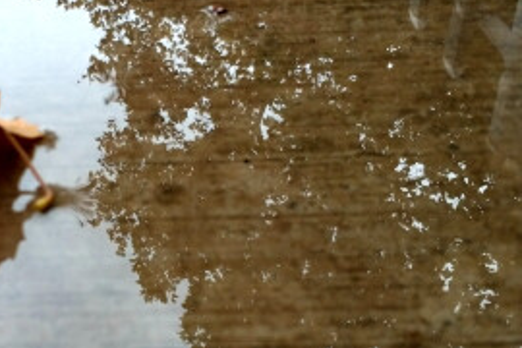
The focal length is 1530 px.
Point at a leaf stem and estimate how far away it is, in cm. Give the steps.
Location: (35, 173)
Edges: (4, 130), (49, 205)
Size in the image = √((49 − 4)² + (205 − 130)²) = 87 px
Actual size ≈ 4.4 cm
Distance = focal length × actual size / size in the image = 1530 × 4.4 / 87 = 77.4 cm
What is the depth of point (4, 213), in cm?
76.0
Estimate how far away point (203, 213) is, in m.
0.755
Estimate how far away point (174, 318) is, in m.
0.706
